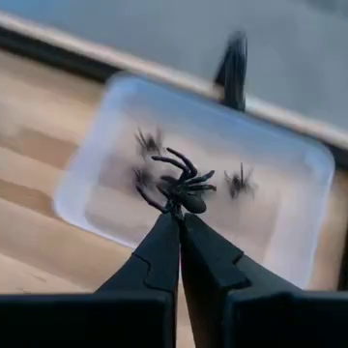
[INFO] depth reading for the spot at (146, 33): 139.9 centimetres
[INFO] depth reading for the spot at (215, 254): 7.5 centimetres
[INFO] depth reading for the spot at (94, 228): 27.8 centimetres
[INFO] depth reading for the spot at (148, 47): 137.4 centimetres
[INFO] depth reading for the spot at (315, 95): 141.0 centimetres
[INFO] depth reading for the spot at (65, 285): 26.1 centimetres
